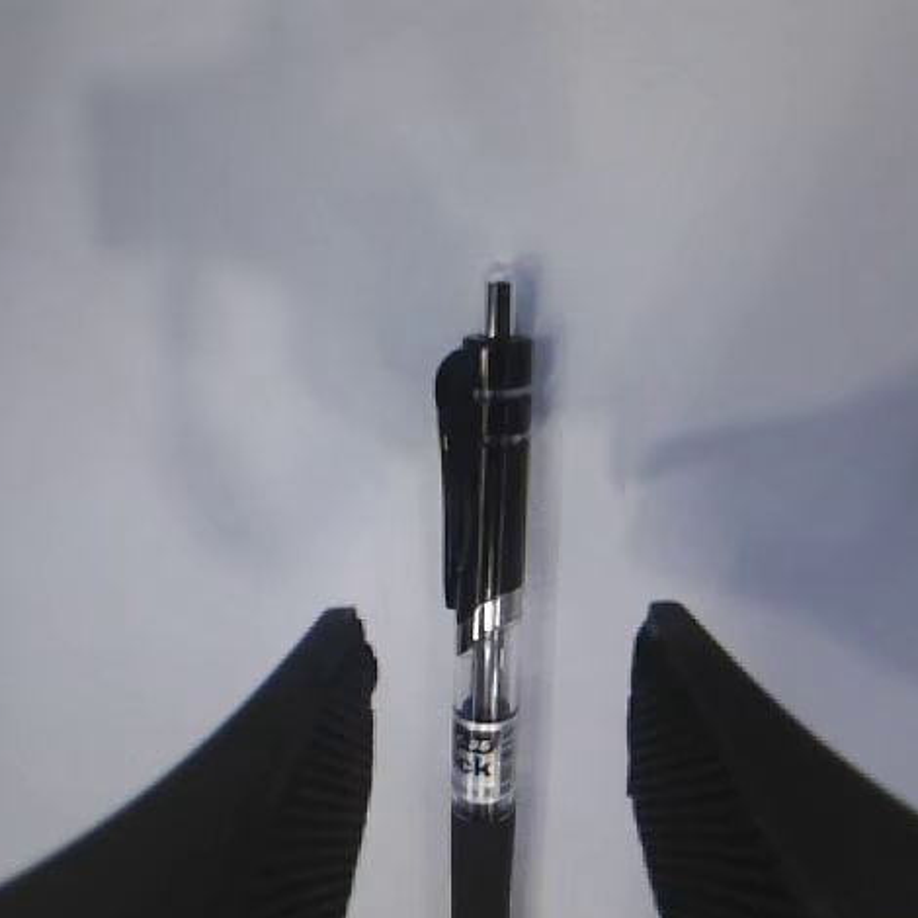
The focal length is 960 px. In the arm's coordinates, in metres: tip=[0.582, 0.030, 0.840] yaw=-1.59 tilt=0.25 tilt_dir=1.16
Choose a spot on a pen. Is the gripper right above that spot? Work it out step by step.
Pen: at (485, 375)
Where the gripper would land: (551, 494)
Offset right in the picture: about -0.009 m
Offset up in the picture: about 0.023 m
Picture right, in the arm's axes = (cos(yaw), sin(yaw)) = (cos(-1.59), sin(-1.59)) = (-0.019, -1.000)
Picture up, in the arm's axes = (-sin(yaw), cos(yaw)) = (1.000, -0.019)
Move = offset right * picture right + offset up * picture up = -0.009 * (-0.019, -1.000) + 0.023 * (1.000, -0.019) = (0.023, 0.009) m
Goal = tip + move = (0.582, 0.030) + (0.023, 0.009) = (0.605, 0.039) m
Distance to move = sqrt(0.023^2 + 0.009^2) = 0.025 m
Lined up (within 0.02 m)? 0.025 >= 0.02, so no
